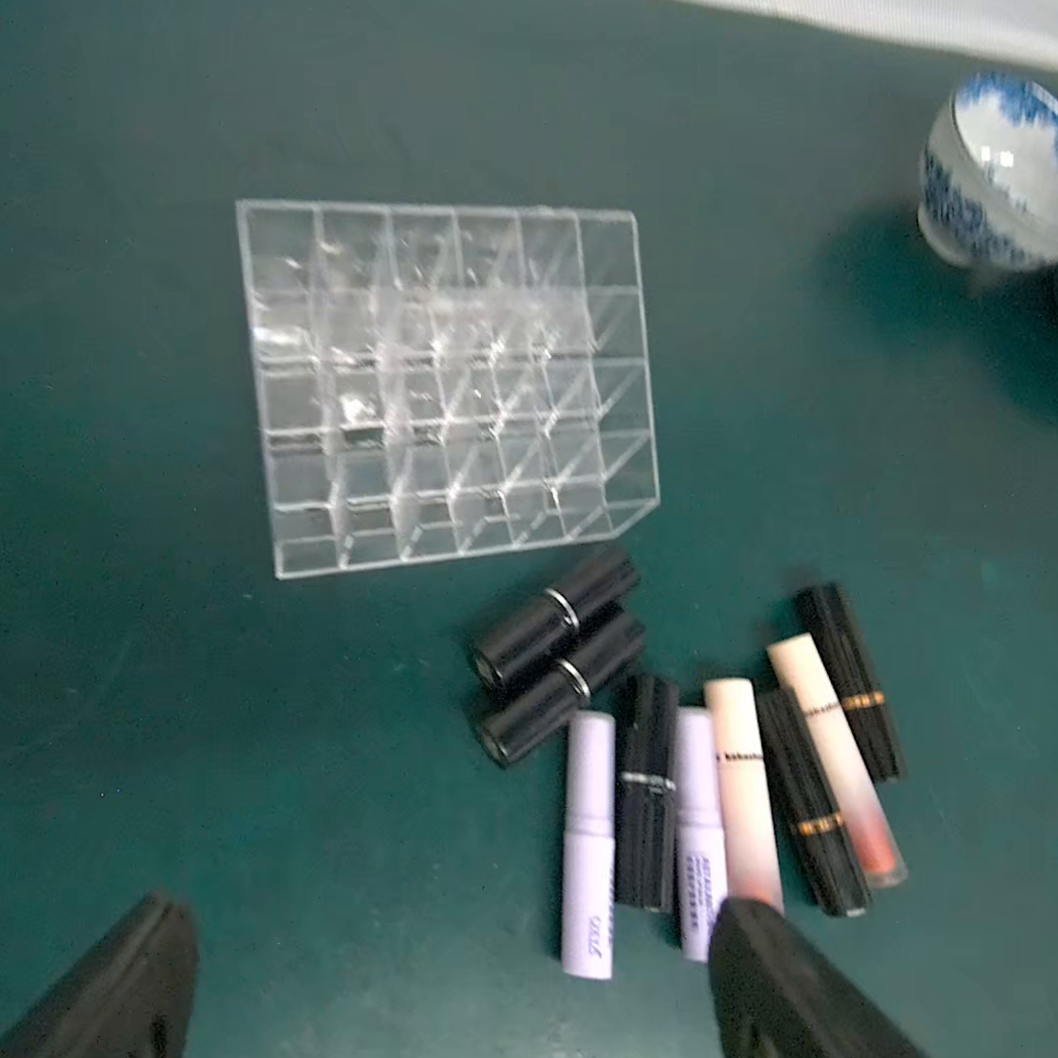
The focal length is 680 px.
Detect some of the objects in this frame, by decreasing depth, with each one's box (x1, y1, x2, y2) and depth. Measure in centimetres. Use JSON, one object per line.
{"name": "black object", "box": [795, 583, 905, 783], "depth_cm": 29.3}
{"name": "pink lip gloss tube", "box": [768, 633, 908, 889], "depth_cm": 28.0}
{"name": "black object", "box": [756, 687, 870, 917], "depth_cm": 26.0}
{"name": "pink lip gloss tube", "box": [704, 679, 785, 911], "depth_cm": 25.0}
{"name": "black object", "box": [472, 545, 639, 697], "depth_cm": 24.9}
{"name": "black object", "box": [478, 608, 644, 767], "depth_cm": 24.9}
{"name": "pink lip gloss tube", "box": [674, 708, 727, 962], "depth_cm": 24.4}
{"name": "black object", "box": [614, 674, 680, 913], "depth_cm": 23.8}
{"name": "pink lip gloss tube", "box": [561, 711, 615, 980], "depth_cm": 23.5}

